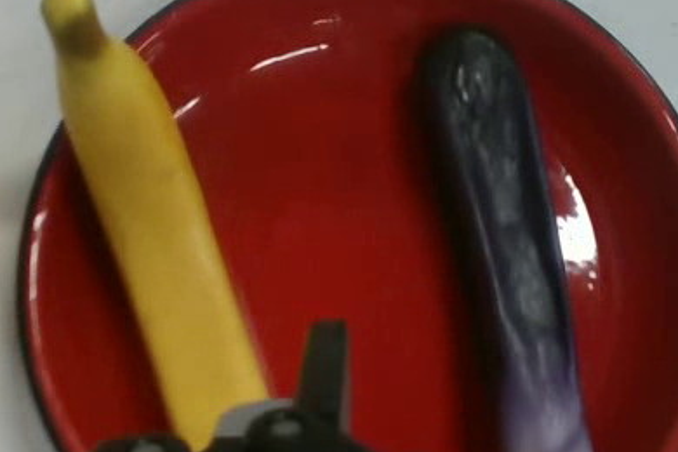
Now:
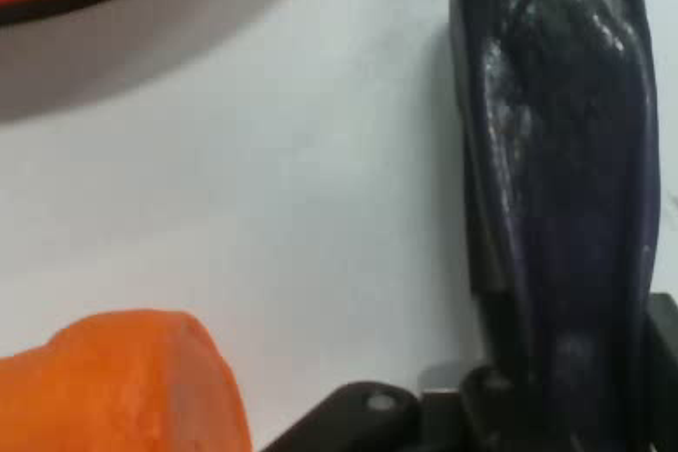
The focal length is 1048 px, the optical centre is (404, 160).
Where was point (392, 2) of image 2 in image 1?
out of view
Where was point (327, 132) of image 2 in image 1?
out of view
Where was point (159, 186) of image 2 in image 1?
out of view
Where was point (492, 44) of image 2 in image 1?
out of view
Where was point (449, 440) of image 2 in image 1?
out of view
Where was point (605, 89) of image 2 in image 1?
out of view
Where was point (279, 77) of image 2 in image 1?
out of view
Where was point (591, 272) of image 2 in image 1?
out of view
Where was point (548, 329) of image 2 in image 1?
out of view
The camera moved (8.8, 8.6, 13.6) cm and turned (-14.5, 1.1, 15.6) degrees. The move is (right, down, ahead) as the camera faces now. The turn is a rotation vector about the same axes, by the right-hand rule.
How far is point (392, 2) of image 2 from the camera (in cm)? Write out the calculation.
Same point in image 1: out of view, so can't triangulate
Depth by eye ≈ 24.7 cm
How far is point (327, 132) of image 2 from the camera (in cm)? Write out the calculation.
Same point in image 1: out of view, so can't triangulate
Depth by eye ≈ 24.4 cm
